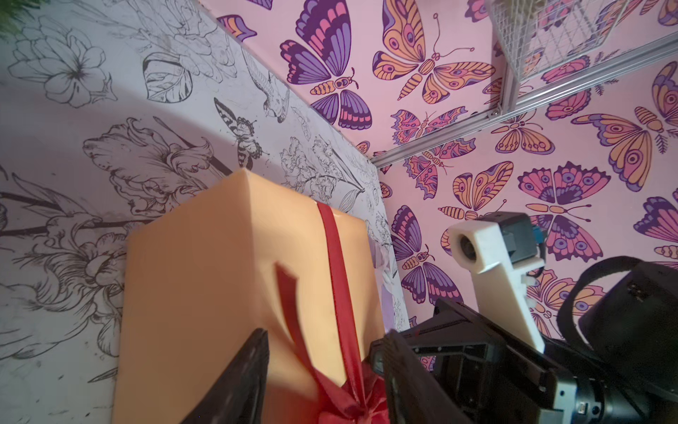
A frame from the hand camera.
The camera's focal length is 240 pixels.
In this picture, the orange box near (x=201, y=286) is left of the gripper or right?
left
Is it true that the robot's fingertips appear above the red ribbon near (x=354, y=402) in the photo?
yes
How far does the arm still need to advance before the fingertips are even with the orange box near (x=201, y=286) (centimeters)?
4 centimeters
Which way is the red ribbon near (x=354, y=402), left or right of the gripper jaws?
right
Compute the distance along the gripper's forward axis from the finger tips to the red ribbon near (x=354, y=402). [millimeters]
11 millimeters
